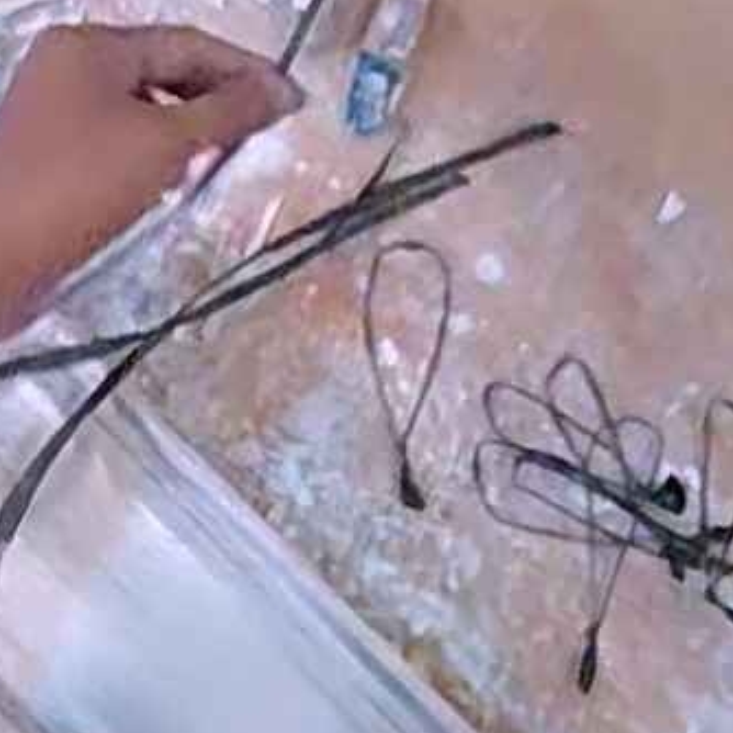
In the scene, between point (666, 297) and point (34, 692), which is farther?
point (666, 297)

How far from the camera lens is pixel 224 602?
1.982ft

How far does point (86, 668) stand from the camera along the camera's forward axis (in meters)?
0.591

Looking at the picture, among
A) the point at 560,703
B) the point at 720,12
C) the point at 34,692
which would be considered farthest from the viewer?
the point at 720,12

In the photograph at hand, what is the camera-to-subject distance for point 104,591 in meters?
0.593

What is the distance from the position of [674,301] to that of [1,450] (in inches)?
11.86

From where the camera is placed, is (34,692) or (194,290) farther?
(194,290)

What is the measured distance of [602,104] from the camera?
27.72 inches

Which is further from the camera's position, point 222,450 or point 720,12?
point 720,12

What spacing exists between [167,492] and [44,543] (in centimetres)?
5.2

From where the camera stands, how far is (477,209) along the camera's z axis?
688 mm

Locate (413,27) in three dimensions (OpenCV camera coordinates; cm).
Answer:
(2.1, -15.5, 69.4)

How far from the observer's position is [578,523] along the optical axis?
2.169 ft

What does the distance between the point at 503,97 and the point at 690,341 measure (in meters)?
0.139

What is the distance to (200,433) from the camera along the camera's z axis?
65.5 cm

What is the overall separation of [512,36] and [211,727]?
0.338 m

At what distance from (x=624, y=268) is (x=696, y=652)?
169 millimetres

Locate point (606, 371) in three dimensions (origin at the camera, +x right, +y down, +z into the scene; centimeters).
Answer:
(10.5, 0.2, 67.4)

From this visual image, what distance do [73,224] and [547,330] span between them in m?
0.257

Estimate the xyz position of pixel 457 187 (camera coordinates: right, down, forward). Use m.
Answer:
(0.041, -0.081, 0.689)

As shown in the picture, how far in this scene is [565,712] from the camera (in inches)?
25.43

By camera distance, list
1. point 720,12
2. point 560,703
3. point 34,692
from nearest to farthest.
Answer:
point 34,692, point 560,703, point 720,12

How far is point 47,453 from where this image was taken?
1.919 feet
